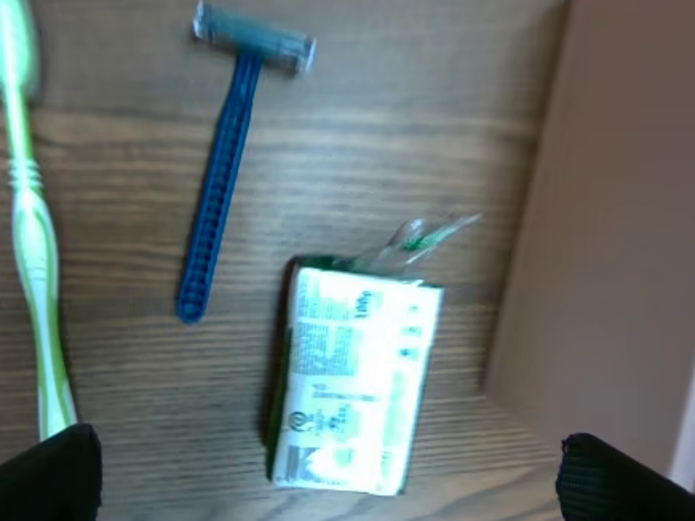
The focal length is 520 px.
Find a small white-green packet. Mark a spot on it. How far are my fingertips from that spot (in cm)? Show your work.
Where the fingertips would meet: pixel (329, 450), depth: about 9.5 cm
Small white-green packet: pixel (361, 318), depth: about 19.2 cm
Ahead = object depth - fingertip depth = 19.2 - 9.5 = 9.7 cm
Right of the fingertips: about 1.1 cm
Down from the fingertips: about -1.5 cm
Total distance = sqrt(ahead^2 + right^2 + down^2) = sqrt(9.7^2 + 1.1^2 + (-1.5)^2) = 9.9 cm
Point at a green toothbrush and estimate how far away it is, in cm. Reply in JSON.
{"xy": [0, 39], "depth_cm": 16.3}
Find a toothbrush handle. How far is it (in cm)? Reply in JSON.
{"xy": [35, 250], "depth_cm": 17.9}
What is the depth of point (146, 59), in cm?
19.1
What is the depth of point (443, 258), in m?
0.226
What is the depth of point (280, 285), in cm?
21.2
